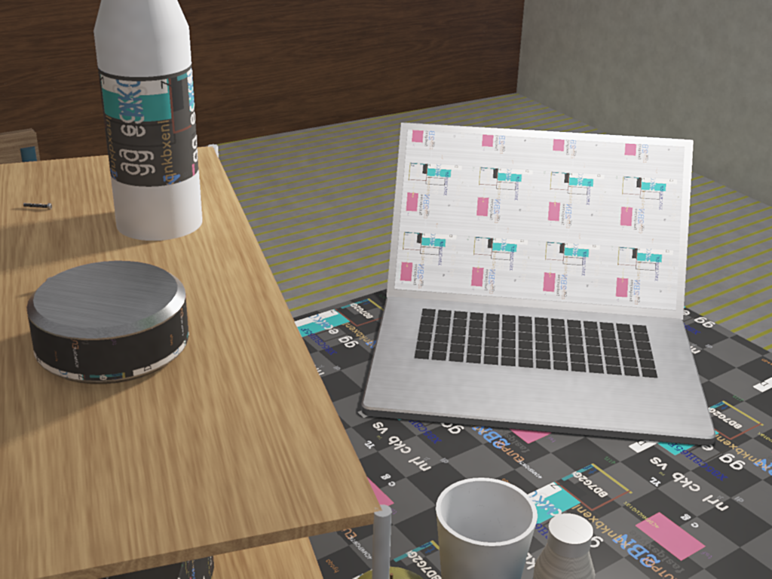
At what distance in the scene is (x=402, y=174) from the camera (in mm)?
1236

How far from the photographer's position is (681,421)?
1.008 meters

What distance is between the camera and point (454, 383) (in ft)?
3.470

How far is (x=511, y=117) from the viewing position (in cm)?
467.5

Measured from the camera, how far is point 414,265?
1222mm

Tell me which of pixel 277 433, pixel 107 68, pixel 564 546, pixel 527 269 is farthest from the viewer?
pixel 527 269

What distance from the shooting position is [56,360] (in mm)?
528

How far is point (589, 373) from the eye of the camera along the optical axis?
1080mm

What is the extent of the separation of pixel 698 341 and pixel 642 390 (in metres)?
0.156

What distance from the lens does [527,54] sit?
4876 millimetres

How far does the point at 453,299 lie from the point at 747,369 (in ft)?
1.132

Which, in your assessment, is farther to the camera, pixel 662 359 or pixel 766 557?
pixel 662 359

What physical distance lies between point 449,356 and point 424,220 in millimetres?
204

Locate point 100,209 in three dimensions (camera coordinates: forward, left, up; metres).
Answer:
(0.732, 0.209, 0.058)

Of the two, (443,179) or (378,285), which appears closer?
(443,179)

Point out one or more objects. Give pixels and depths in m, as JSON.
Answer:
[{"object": "can", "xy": [108, 322], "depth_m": 0.523}]

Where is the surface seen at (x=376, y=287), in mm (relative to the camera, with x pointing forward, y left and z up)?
(3180, 30, 6)

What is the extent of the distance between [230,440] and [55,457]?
0.272 ft
